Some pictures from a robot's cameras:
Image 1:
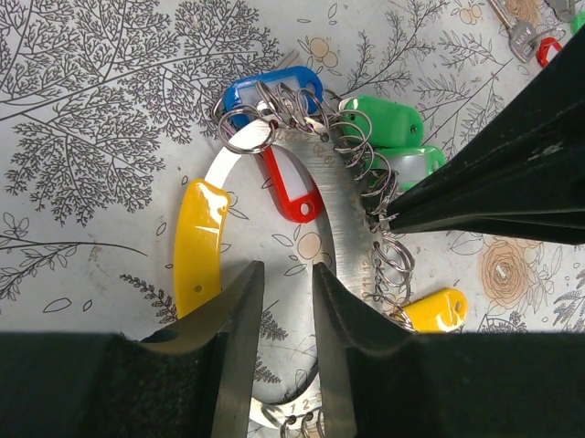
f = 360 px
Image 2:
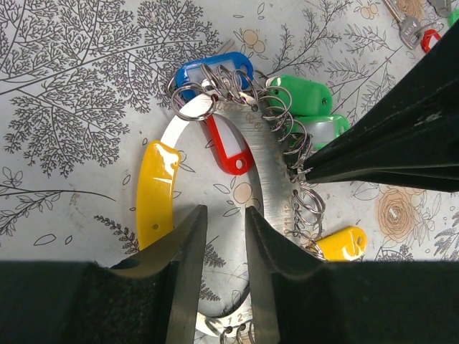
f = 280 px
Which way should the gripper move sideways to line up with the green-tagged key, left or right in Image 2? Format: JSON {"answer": "right"}
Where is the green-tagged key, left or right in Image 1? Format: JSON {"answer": "right"}
